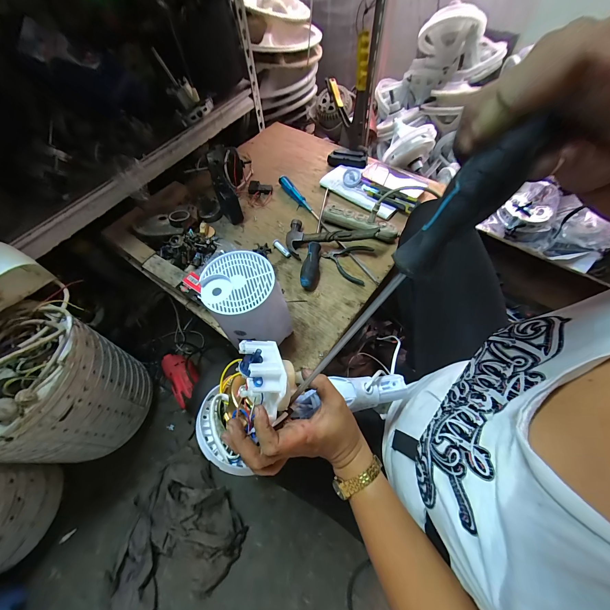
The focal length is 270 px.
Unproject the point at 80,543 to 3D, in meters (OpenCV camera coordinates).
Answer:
(-0.541, 0.577, 0.654)

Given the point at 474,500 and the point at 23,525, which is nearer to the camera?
the point at 474,500

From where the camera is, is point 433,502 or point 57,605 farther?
point 57,605

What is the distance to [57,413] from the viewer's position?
1.585 feet

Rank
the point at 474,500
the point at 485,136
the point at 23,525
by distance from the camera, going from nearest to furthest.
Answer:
the point at 485,136 < the point at 474,500 < the point at 23,525

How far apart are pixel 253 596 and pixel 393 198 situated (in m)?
0.952

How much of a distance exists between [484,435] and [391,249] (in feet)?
1.542

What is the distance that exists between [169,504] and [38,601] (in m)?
0.309

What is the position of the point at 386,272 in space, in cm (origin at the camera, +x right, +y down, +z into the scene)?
(17.6, -7.0, 58.4)

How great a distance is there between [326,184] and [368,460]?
0.635m

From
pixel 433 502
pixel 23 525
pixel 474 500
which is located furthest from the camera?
pixel 23 525

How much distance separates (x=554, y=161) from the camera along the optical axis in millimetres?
122

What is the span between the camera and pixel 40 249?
1.902 ft

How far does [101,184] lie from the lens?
618 millimetres

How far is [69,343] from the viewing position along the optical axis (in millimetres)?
492

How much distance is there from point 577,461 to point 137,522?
0.841 m

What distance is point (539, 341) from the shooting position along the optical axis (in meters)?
0.241

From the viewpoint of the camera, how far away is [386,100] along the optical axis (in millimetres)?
899

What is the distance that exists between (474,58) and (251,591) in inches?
56.61

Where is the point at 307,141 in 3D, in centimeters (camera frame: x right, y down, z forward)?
(0.7, -51.1, 84.4)

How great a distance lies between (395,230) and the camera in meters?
0.620

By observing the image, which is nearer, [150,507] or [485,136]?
[485,136]

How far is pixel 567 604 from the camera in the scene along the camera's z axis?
0.126 meters
